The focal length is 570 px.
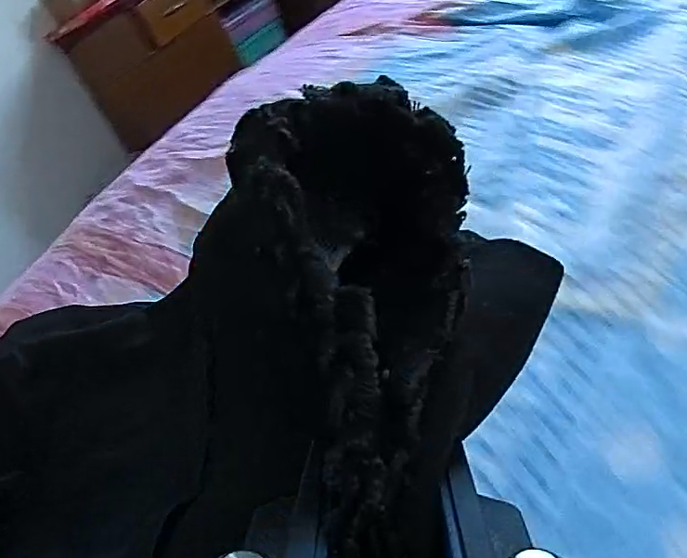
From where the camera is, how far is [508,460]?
0.255 meters

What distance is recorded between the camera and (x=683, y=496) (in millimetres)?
202

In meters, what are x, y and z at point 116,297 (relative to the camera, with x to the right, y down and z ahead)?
(-0.210, 0.016, 0.498)

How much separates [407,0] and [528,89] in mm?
451

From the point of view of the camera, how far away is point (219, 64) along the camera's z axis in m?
1.885

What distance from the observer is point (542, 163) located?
0.404 metres

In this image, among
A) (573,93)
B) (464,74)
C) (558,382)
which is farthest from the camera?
(464,74)

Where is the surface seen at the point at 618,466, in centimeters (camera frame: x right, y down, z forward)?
(12.5, 8.5, 22.7)

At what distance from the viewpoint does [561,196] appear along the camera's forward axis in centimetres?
37.0

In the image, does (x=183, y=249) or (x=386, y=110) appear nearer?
(x=386, y=110)

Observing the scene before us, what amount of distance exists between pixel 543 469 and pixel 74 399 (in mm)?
214

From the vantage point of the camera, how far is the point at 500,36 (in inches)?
23.42

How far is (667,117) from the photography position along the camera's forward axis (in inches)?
15.13

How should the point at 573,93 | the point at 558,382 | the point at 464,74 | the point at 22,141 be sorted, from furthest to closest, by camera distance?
1. the point at 22,141
2. the point at 464,74
3. the point at 573,93
4. the point at 558,382

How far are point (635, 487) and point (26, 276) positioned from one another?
0.655 meters

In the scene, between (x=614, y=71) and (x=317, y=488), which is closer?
(x=317, y=488)

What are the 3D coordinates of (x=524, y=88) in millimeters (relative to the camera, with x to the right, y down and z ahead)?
(165, -178, 489)

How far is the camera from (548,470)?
242 mm

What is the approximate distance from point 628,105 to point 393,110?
1.308 ft

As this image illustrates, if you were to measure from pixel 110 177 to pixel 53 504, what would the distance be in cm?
223.1

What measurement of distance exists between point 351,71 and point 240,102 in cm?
13.9

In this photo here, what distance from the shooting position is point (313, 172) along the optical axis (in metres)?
0.106

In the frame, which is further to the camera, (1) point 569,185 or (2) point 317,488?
(1) point 569,185
